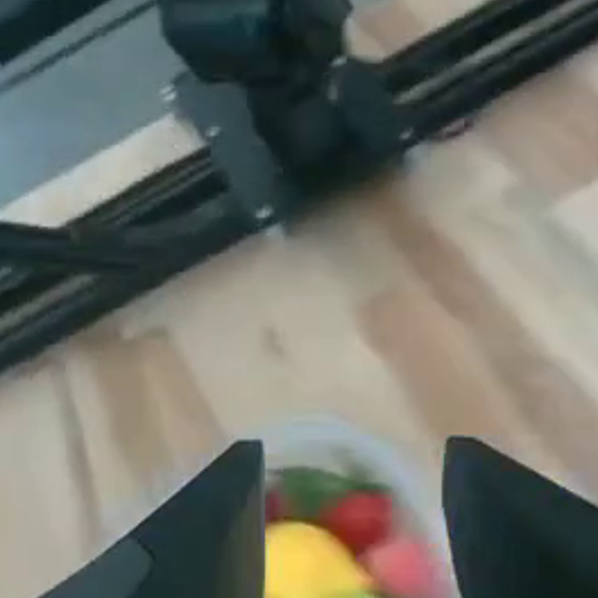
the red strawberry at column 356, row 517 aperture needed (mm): 27
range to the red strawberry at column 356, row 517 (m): 0.314
